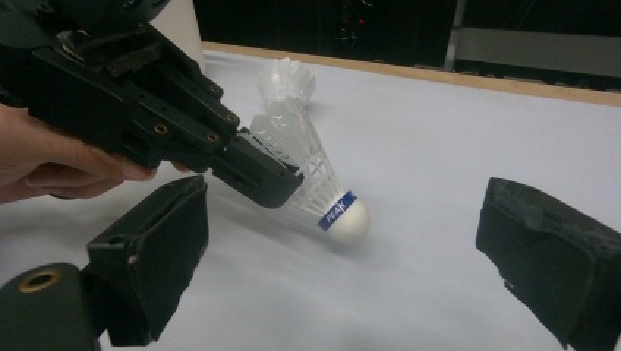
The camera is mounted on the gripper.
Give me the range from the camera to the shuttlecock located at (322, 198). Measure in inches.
6.6

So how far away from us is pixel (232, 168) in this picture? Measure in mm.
150

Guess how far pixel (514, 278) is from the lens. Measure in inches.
3.0

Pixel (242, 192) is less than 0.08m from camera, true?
No.

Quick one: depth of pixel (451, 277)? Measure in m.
0.184

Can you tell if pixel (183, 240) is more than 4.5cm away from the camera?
Yes.

